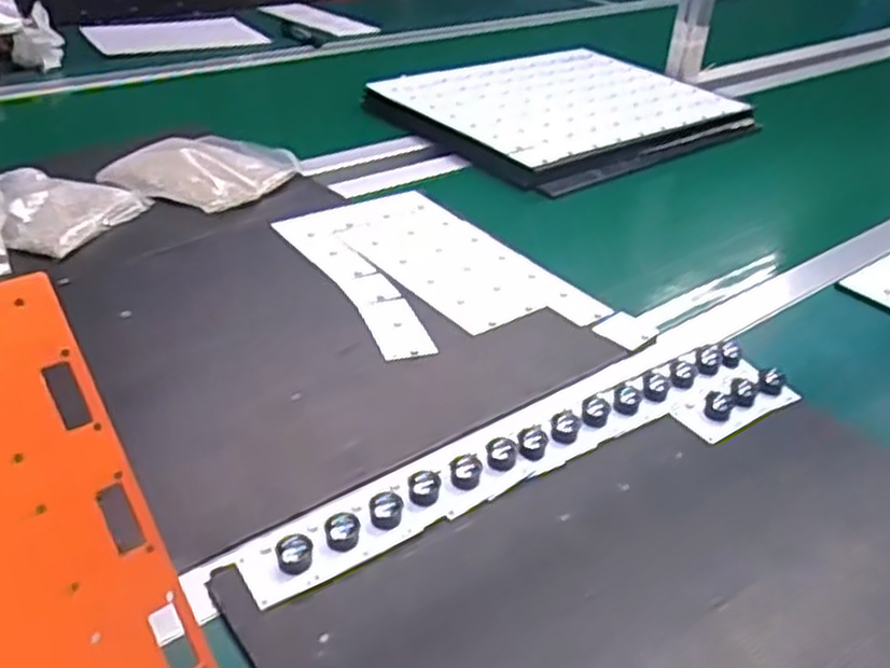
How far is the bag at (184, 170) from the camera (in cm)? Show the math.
Endpoints: (95, 180), (298, 161)
Actual size ≈ 23.0 cm
Size in the image = sqrt((298 - 95)^2 + (180 - 161)^2) = 204 px
Focal length ≈ 840 px
Depth = focal length * actual size / size in the image = 840 * 23.0 / 204 = 94.7 cm
